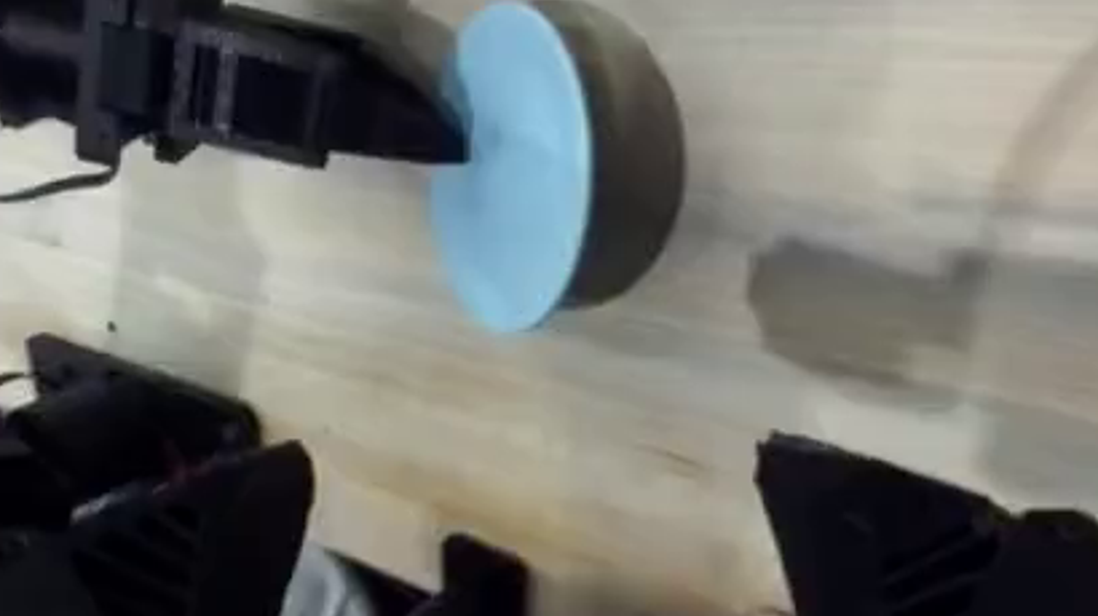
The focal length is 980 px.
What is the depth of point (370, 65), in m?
0.365
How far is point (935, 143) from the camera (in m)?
0.291
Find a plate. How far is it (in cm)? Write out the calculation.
Location: (512, 170)
Edges: (512, 1), (512, 330)
Apparent size = 330 - 1 = 329 px
True size ≈ 11.2 cm
Depth = focal length × true size / apparent size = 980 × 11.2 / 329 = 33.4 cm
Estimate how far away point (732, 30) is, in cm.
31.4
